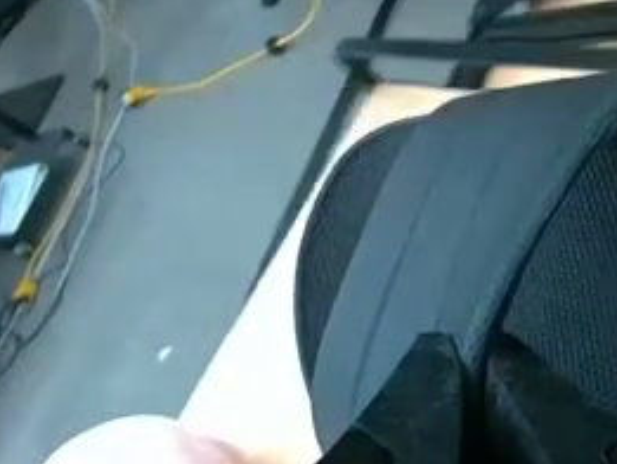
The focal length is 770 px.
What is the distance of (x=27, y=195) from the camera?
3.208 m

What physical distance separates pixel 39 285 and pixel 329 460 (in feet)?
10.094

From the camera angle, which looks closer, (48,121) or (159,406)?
(159,406)

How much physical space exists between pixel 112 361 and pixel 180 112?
991mm

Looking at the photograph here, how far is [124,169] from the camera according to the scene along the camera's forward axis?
3000mm

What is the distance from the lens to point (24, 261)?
10.155 ft

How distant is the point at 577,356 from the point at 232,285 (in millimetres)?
2076

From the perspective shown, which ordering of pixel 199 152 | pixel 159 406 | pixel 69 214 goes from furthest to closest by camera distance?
pixel 69 214 > pixel 199 152 > pixel 159 406

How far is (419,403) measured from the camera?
0.080 metres

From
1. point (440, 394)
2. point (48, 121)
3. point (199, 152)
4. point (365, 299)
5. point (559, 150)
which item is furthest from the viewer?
point (48, 121)

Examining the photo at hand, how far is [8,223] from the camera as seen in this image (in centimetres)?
318.7

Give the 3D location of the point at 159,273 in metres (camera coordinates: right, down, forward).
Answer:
(-0.459, 0.131, 2.481)

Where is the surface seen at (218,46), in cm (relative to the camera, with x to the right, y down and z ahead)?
(-33.2, -70.9, 299.2)

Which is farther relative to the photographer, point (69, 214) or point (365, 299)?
point (69, 214)

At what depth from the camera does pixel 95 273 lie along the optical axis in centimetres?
274.2

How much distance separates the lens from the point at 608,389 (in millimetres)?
141

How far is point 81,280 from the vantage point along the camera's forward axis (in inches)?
109.68

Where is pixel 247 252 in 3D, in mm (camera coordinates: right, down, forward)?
(-168, 58, 2235)

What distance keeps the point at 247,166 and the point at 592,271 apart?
2329mm

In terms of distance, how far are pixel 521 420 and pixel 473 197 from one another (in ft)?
0.174

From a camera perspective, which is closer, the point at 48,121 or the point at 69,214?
the point at 69,214

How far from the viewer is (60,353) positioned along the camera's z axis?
8.635 feet

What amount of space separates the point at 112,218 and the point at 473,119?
282.0cm
